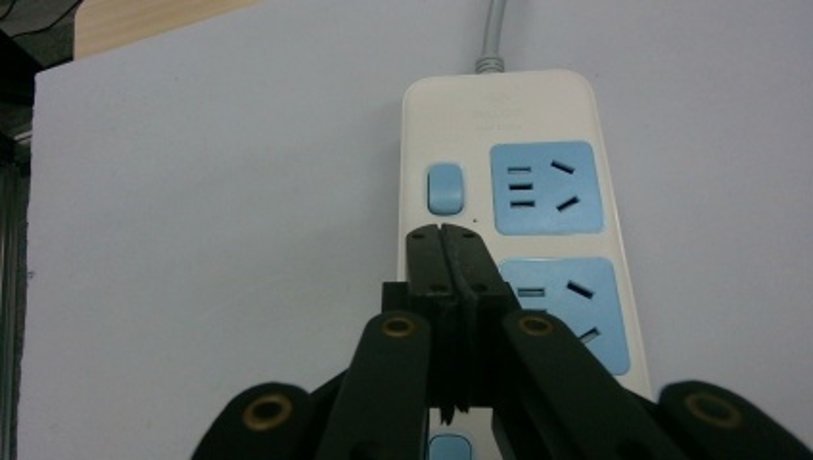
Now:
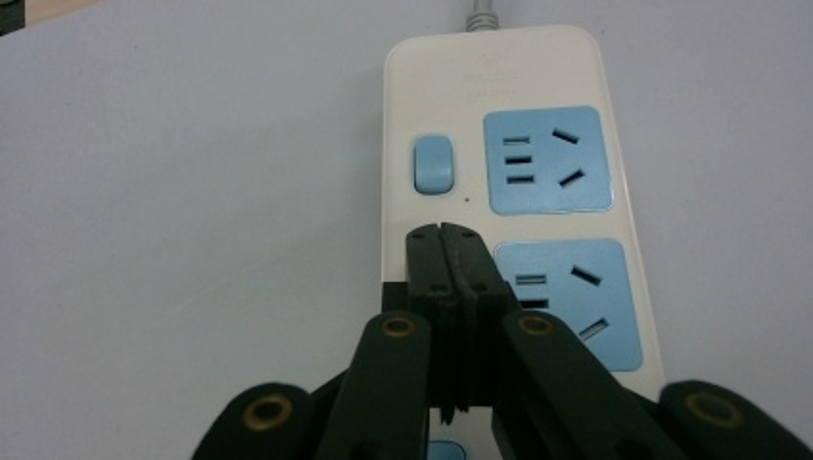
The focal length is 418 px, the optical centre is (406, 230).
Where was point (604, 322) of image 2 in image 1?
[596, 331]
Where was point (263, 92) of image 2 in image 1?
[290, 122]
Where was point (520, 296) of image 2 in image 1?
[521, 301]
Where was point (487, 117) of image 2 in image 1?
[494, 149]
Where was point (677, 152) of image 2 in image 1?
[665, 184]
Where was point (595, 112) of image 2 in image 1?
[589, 146]
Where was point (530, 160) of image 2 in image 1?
[531, 187]
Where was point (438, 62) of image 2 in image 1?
[450, 99]
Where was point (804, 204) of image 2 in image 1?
[779, 233]
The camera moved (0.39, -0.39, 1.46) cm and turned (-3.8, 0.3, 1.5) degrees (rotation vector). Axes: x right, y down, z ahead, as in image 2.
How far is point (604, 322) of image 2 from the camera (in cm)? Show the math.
In image 1: (596, 331)
Lens distortion: small
With the camera's turn undone = (596, 331) rotated by (3.8, -0.3, -1.5) degrees = (593, 297)
Parallax in y = 297 − 322 = -25 px
Pixels from centre = 297 − 230 = 67 px
Depth = (focal length × move down − pixels from centre × move ahead) ÷ parallax = (418 × (-0.39) − 67 × 1.46) ÷ (-25) = (-163.02 − 97.82) ÷ (-25) = -260.84 ÷ (-25) = 10.4 cm
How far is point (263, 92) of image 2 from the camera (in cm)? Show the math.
In image 1: (290, 122)
Lens distortion: small
With the camera's turn undone = (290, 122) rotated by (3.8, -0.3, -1.5) degrees = (282, 95)
Parallax in x = 282 − 263 = 19 px
Pixels from centre = 282 − 406 = -124 px
Depth = (focal length × move right − pixels from centre × move ahead) ÷ parallax = (418 × 0.39 − (-124) × 1.46) ÷ 19 = (163.02 − (-181.04)) ÷ 19 = 344.06 ÷ 19 = 18.1 cm
